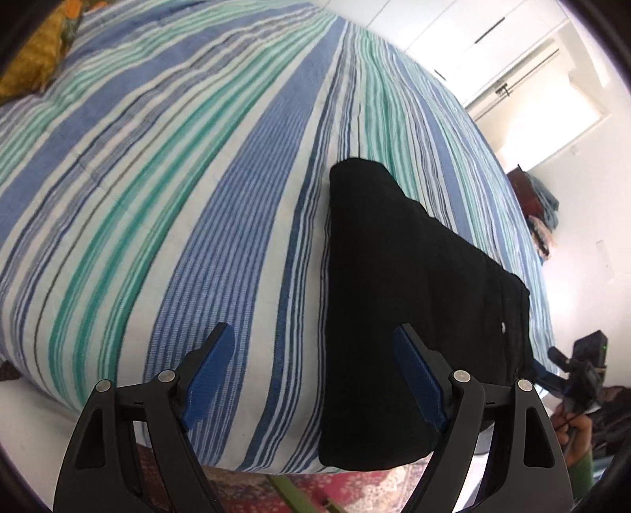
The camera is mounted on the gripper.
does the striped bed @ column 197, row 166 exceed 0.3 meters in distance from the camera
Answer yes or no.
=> no
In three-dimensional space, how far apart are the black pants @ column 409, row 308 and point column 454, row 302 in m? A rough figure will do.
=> The segment joining the black pants @ column 409, row 308 and point column 454, row 302 has a length of 0.06 meters.
